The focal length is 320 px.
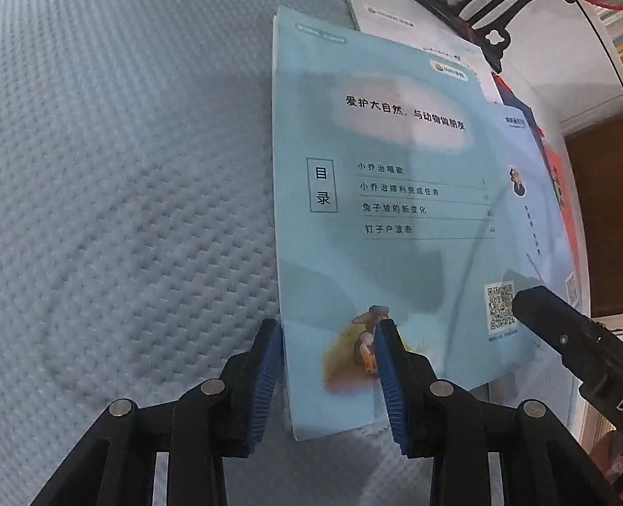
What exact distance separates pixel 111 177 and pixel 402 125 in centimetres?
14.9

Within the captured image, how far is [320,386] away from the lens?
0.408 ft

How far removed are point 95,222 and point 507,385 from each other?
0.24m

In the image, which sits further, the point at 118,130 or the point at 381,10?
the point at 381,10

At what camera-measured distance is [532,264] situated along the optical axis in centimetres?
18.9

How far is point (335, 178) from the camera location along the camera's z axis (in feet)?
0.47

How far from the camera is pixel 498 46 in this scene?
0.30 metres

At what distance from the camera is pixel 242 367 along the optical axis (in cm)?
9.0

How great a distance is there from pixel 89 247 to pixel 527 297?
8.15 inches

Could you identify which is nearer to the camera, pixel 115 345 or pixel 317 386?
pixel 115 345

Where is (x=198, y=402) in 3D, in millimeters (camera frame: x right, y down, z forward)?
(-29, 38, 71)

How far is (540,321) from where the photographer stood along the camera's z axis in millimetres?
134

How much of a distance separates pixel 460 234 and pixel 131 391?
0.18 meters

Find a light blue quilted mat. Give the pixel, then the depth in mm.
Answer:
(99, 161), 103 mm

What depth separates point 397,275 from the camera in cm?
14.4

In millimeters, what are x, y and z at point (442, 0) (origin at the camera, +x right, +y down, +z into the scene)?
(156, -310, 271)

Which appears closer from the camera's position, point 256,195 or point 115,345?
point 115,345

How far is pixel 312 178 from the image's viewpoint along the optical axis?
13.9 cm
